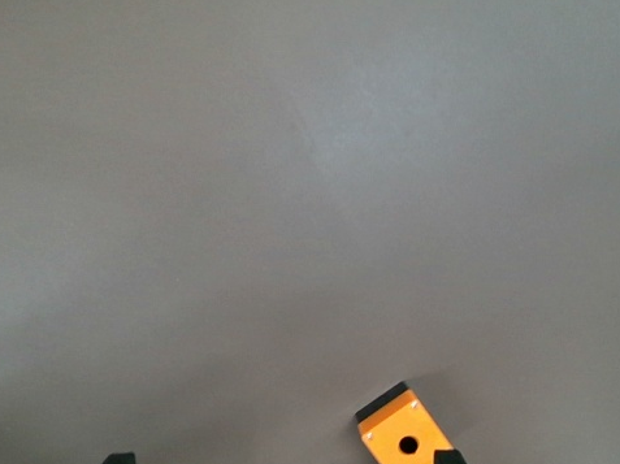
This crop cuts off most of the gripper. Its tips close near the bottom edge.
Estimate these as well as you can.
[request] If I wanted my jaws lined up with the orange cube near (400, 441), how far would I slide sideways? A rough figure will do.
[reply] Right 10 centimeters.
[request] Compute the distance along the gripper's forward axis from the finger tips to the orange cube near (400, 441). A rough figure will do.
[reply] 36 centimeters.
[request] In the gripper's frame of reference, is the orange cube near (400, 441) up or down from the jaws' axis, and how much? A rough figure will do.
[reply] Down 16 centimeters.
